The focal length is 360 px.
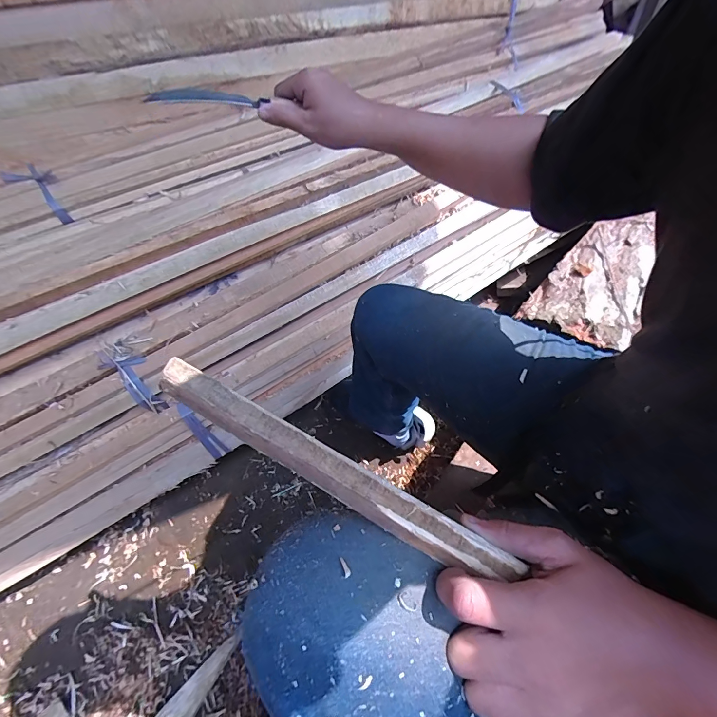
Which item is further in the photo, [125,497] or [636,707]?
[125,497]

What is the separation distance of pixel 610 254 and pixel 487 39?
2.211ft

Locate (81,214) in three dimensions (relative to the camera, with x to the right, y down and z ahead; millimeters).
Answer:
(-568, -295, 738)

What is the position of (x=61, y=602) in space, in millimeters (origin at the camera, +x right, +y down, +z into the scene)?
(-598, 492, 726)

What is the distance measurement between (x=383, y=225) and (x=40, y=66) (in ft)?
2.735

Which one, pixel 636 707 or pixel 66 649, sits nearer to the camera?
pixel 636 707

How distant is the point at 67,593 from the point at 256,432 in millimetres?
853

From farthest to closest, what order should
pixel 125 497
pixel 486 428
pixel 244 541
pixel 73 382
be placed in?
pixel 244 541 > pixel 125 497 > pixel 73 382 > pixel 486 428

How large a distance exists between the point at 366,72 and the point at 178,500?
1.087 metres

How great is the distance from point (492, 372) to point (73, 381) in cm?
69.0

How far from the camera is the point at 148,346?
25.97 inches

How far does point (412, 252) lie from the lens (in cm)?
75.6

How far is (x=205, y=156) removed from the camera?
0.785m

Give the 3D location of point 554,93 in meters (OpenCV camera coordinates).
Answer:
(0.448, -0.606, 0.823)

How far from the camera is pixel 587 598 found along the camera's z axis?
0.642ft

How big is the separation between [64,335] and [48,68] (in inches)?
25.66

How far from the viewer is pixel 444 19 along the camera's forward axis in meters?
0.957

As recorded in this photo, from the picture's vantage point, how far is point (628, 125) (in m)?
0.262

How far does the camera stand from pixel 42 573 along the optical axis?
724mm

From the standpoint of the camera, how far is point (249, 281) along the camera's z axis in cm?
72.2

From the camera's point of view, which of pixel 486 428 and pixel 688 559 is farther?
pixel 486 428

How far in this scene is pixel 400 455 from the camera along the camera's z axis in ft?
2.899

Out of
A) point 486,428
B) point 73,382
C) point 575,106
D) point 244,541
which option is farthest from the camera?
point 244,541
